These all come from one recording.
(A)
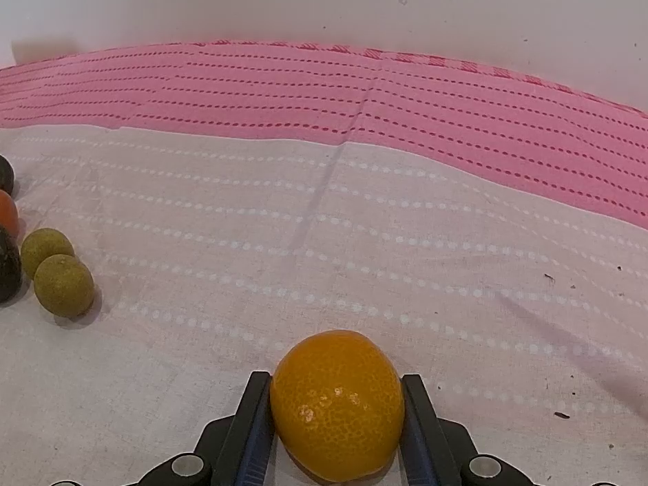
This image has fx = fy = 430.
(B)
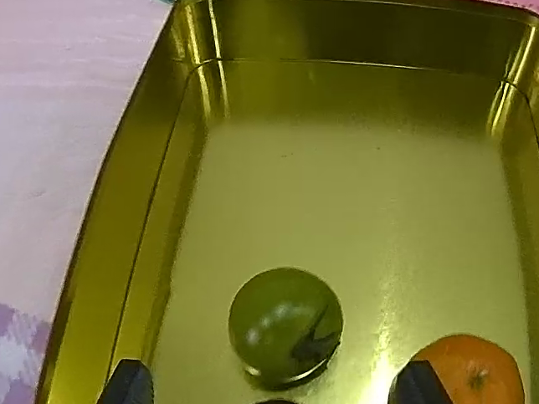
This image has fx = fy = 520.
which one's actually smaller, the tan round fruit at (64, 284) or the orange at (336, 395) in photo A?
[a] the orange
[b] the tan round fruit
[b]
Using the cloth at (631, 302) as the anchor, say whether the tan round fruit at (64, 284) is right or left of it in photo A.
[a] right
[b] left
[b]
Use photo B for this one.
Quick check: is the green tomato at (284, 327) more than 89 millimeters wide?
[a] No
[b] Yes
[a]
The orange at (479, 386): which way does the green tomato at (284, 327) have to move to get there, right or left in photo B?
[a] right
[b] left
[a]
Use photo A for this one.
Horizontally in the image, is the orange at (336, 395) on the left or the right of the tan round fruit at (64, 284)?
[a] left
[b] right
[b]
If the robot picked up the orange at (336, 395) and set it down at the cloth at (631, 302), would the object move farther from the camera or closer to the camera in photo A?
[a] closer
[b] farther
[b]
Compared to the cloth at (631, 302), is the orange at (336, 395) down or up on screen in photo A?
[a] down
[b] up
[a]
